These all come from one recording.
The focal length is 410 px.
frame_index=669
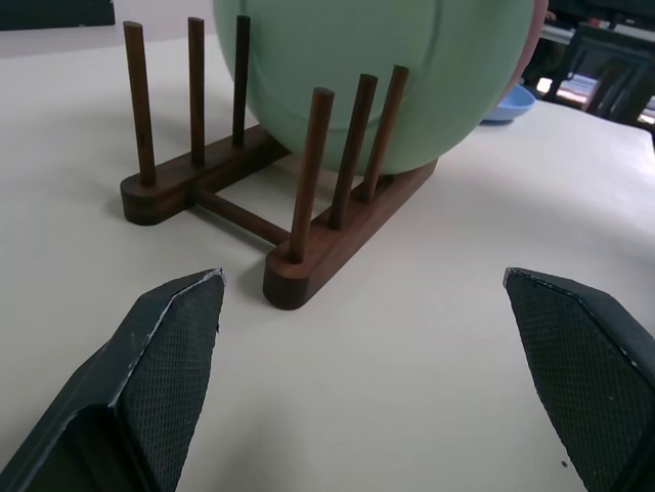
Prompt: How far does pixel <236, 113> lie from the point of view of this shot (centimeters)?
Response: 26.1

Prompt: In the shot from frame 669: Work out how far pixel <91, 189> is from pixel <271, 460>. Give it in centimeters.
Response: 19.6

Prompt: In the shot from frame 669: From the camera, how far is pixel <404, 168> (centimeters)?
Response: 25.6

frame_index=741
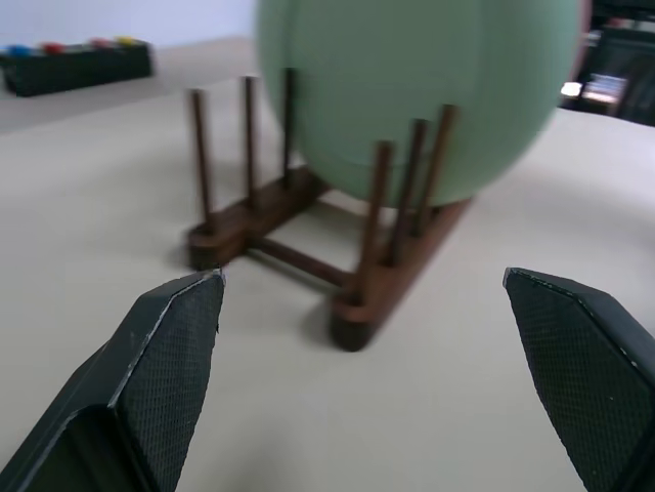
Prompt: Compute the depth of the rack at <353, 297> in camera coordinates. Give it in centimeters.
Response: 18.8

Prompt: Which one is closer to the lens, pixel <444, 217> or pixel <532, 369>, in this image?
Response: pixel <532, 369>

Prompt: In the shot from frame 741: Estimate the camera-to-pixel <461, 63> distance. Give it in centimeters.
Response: 20.0

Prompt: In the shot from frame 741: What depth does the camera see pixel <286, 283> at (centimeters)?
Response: 23.1

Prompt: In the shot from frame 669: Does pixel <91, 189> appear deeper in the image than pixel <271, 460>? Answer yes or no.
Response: yes

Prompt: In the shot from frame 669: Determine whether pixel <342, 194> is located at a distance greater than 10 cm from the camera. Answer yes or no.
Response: yes

